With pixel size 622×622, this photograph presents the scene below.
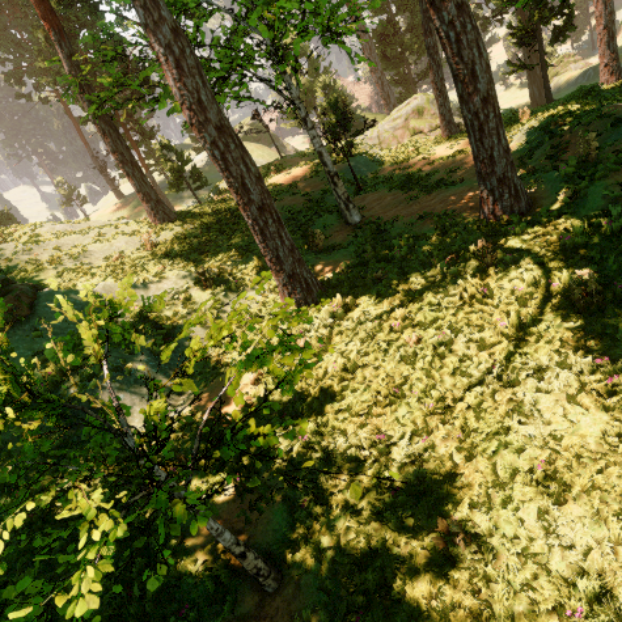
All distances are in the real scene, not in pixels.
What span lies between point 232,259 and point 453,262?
8333mm

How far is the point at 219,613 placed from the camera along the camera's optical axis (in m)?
6.52

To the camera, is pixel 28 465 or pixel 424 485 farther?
pixel 424 485

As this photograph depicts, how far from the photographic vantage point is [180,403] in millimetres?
11451

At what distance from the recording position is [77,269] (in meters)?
17.2

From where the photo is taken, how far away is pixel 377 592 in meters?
5.76

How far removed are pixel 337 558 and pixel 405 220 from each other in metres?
11.0

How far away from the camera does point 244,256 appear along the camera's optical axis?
15850mm

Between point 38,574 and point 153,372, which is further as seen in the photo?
point 153,372

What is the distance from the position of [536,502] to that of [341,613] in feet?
9.83

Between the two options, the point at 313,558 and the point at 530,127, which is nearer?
the point at 313,558

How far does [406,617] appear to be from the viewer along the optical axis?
214 inches

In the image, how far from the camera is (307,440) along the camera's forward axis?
833 centimetres

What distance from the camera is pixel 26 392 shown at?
391 centimetres

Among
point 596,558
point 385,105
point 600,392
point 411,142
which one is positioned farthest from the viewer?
point 385,105

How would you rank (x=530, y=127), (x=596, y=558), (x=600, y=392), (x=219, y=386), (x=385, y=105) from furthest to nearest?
1. (x=385, y=105)
2. (x=530, y=127)
3. (x=219, y=386)
4. (x=600, y=392)
5. (x=596, y=558)

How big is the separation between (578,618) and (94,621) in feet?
15.6

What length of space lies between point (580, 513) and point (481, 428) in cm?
176

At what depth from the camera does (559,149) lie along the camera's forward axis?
1329 centimetres

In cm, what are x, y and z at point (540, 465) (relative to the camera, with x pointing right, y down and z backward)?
(324, 215, -595)

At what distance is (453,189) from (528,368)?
9.77 metres

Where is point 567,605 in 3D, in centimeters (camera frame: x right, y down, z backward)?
(277, 315, -465)

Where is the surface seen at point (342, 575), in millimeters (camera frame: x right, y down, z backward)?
(460, 3693, -6196)
